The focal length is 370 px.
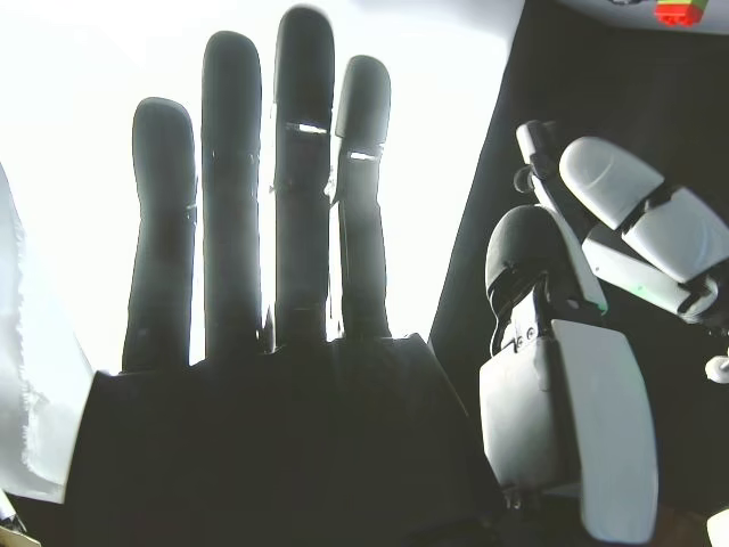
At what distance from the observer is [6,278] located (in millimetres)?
332

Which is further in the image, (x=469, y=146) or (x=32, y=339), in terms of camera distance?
(x=469, y=146)

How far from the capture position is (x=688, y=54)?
0.487 meters

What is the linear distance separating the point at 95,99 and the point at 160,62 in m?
0.068

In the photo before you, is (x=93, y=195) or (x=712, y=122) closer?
(x=93, y=195)

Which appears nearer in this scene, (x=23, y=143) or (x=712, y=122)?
(x=23, y=143)

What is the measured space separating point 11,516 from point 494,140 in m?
0.763

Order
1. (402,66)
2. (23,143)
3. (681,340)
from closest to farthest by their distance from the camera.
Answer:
(23,143) → (402,66) → (681,340)

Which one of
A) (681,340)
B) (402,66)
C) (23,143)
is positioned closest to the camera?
(23,143)

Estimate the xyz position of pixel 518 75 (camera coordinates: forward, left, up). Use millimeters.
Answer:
(532, -230, 329)

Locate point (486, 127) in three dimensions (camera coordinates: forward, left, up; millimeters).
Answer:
(548, -184, 255)

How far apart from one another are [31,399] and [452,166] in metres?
0.621

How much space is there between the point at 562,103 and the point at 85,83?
0.625m

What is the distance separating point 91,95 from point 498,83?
19.99 inches

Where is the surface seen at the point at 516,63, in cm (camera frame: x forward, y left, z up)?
(52.4, -22.3, 34.3)

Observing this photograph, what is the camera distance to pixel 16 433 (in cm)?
38.2

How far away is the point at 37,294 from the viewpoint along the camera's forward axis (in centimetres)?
35.1

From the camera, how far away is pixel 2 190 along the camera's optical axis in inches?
11.97

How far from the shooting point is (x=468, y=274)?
681mm

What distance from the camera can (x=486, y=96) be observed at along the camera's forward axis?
525 mm

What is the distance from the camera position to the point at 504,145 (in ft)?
1.888

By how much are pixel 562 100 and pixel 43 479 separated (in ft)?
2.873

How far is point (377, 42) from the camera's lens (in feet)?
1.368
